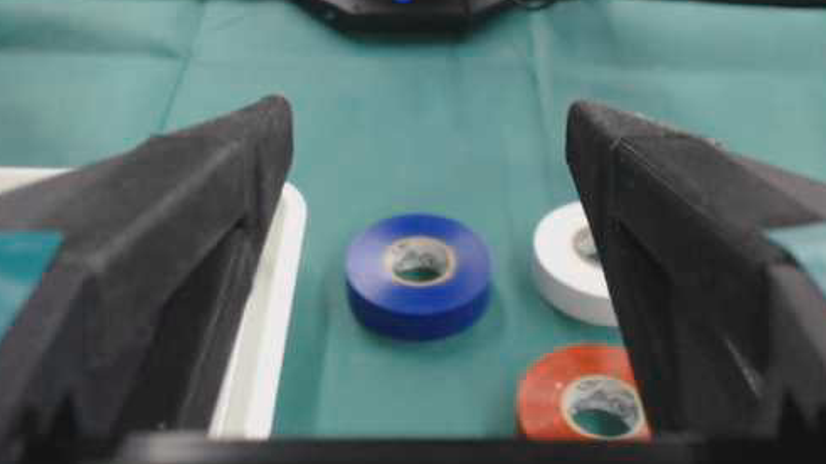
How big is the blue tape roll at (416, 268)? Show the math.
Real size ≈ 7.1 cm
Opposite edges: (347, 276), (490, 276)
Apparent size = 490 − 347 = 143 px
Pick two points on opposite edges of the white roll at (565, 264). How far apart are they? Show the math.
Real size ≈ 6.1 cm
Opposite edges: (551, 212), (581, 321)
Apparent size = √((581 − 551)² + (321 − 212)²) = 113 px
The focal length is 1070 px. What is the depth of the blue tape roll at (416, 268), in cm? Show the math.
Distance from the camera = focal length × real size / apparent size = 1070 × 7.1 / 143 = 53.1 cm
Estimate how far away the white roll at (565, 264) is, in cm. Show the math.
Distance from the camera = focal length × real size / apparent size = 1070 × 6.1 / 113 = 57.8 cm
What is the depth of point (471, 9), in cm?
77.5
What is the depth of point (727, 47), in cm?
76.8
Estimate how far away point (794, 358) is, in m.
0.09
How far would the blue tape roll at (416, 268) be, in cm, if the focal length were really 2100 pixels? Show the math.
Distance from the camera = focal length × real size / apparent size = 2100 × 7.1 / 143 = 104.3 cm
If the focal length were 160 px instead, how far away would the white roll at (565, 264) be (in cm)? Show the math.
Distance from the camera = focal length × real size / apparent size = 160 × 6.1 / 113 = 8.6 cm
